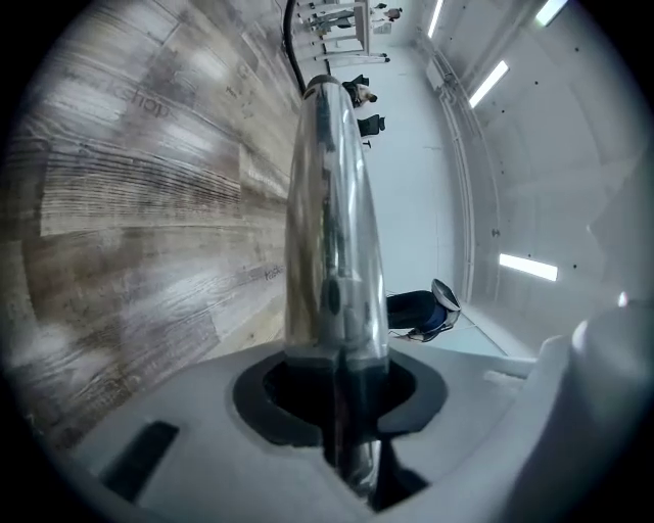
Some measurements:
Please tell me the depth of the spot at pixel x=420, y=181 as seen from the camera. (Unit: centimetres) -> It's 311.9 cm away.
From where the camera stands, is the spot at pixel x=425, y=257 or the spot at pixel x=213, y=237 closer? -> It's the spot at pixel x=213, y=237.
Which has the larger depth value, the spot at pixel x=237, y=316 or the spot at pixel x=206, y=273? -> The spot at pixel x=237, y=316, it's more distant.
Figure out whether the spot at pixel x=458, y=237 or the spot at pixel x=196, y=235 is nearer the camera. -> The spot at pixel x=196, y=235.
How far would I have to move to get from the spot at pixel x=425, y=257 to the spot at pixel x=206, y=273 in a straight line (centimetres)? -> About 399.0 cm, straight-line.
